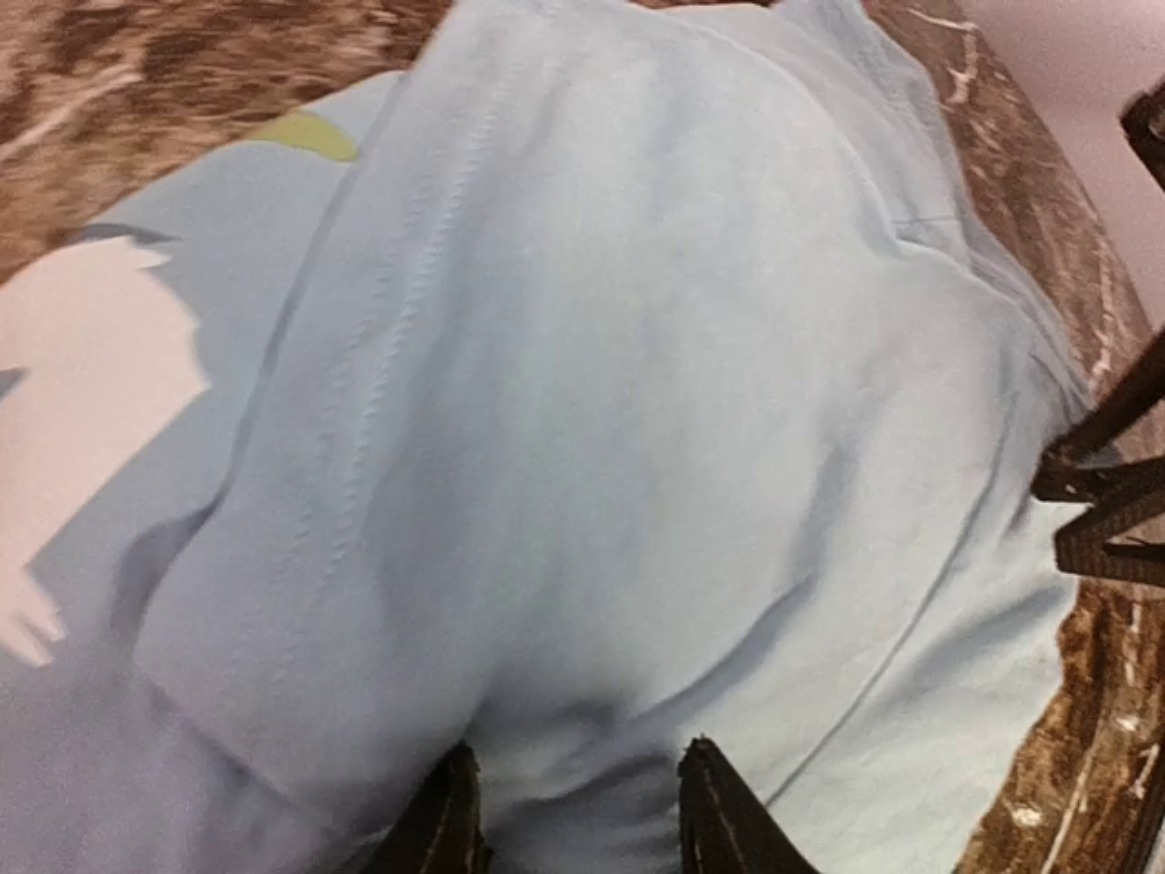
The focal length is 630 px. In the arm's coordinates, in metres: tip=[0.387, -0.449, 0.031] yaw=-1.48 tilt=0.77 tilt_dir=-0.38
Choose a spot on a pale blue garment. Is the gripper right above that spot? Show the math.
Pale blue garment: at (658, 396)
Going straight down, the gripper lands at: (569, 763)
Gap right in the picture ~ 0.016 m
Gap up in the picture ~ 0.066 m
Picture right, in the arm's axes = (cos(yaw), sin(yaw)) = (cos(-1.48), sin(-1.48)) = (0.091, -0.996)
Picture up, in the arm's axes = (-sin(yaw), cos(yaw)) = (0.996, 0.091)
Move = gap right * picture right + gap up * picture up = 0.016 * (0.091, -0.996) + 0.066 * (0.996, 0.091) = (0.067, -0.010) m
Goal = tip + move = (0.387, -0.449) + (0.067, -0.010) = (0.454, -0.459) m
Distance to move = sqrt(0.067**2 + (-0.010)**2) = 0.068 m
Lined up (within 0.02 m)? 0.068 >= 0.02, so no
